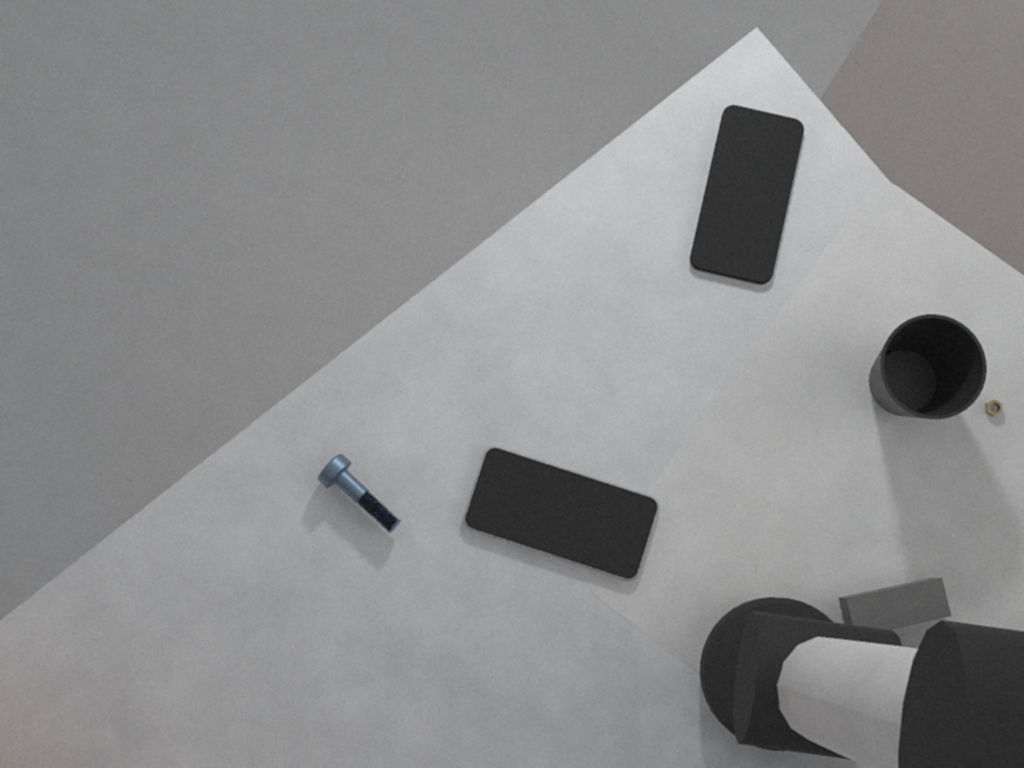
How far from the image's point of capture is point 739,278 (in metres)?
1.279

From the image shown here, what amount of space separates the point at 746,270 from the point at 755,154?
105 mm

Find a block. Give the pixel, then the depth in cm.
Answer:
(897, 605), 121.8 cm

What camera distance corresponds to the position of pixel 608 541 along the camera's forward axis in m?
1.248

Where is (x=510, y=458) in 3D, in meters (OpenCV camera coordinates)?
(-0.001, 0.064, 1.257)

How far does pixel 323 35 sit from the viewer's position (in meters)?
2.169

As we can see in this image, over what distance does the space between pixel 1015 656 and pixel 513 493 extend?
70.9cm

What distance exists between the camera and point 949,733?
1.873 feet

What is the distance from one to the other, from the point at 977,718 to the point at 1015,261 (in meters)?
1.471

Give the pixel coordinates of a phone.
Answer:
(561,513)

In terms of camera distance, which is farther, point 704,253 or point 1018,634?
point 704,253

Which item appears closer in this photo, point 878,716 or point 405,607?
point 878,716

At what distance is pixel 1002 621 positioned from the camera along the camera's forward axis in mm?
1247

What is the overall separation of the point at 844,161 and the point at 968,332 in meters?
0.207

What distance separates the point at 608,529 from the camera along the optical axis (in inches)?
49.18

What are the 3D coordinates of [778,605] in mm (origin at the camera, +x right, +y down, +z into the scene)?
(220, 183, 1214)

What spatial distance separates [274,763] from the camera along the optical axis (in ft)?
4.043

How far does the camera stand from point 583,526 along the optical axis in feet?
4.099

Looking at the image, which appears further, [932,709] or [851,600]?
[851,600]
